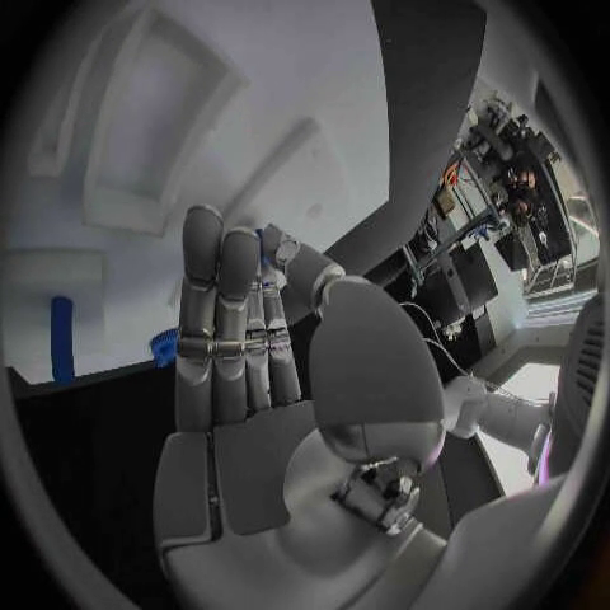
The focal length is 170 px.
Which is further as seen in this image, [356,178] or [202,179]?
[356,178]

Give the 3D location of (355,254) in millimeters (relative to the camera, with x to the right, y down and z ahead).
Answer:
(118, -85, 348)

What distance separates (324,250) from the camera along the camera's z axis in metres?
0.241

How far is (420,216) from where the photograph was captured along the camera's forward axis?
334mm

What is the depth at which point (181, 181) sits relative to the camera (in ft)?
0.213

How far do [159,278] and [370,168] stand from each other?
0.192m

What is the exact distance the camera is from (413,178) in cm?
17.6

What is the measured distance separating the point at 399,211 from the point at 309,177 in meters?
0.231

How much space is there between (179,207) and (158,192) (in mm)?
16

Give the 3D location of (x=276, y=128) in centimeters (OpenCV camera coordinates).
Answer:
(-1.2, -7.2, 6.9)

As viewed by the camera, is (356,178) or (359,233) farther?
(359,233)

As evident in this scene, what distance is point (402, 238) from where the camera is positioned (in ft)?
1.402

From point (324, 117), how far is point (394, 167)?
118mm

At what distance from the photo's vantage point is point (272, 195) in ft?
0.336

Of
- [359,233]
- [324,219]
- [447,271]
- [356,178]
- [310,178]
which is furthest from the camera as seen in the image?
[447,271]

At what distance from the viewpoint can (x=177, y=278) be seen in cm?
12.2

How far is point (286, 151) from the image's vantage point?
0.082 m

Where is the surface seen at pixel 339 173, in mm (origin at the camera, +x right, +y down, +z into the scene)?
(31, -81, 115)

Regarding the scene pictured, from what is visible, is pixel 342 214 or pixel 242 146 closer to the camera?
pixel 242 146

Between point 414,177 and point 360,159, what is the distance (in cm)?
13.4

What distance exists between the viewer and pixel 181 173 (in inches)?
2.43

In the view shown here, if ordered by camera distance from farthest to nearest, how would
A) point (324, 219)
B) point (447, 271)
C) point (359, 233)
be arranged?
1. point (447, 271)
2. point (359, 233)
3. point (324, 219)
